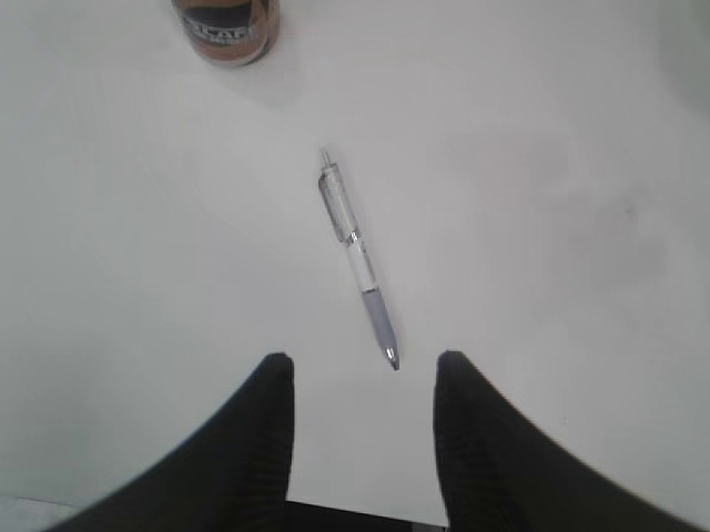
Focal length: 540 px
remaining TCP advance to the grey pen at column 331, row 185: 237 millimetres.
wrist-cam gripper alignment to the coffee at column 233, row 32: Left 67 millimetres / up 75 millimetres.
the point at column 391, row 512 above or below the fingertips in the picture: Below.
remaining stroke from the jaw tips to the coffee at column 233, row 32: 203 millimetres.
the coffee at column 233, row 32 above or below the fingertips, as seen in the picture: Above.
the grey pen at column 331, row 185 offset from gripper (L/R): Left 20 millimetres.
